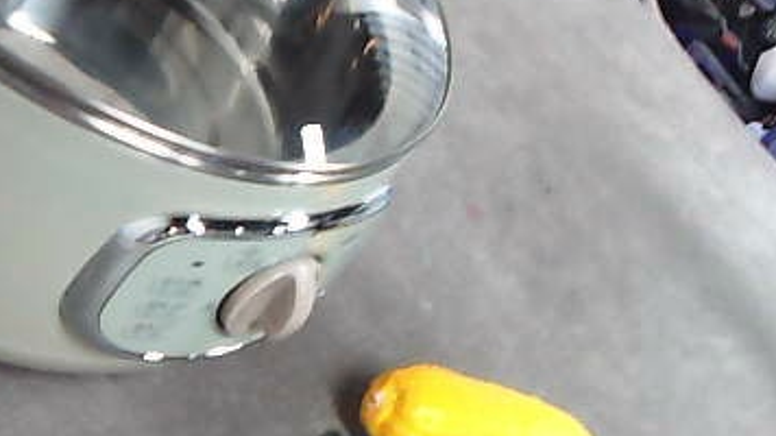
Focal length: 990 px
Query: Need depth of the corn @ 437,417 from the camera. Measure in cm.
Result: 42.4 centimetres
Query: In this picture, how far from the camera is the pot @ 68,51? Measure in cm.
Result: 43.0 centimetres
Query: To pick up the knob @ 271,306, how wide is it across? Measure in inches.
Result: 1.4 inches
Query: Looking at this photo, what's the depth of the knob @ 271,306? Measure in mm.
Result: 335 millimetres
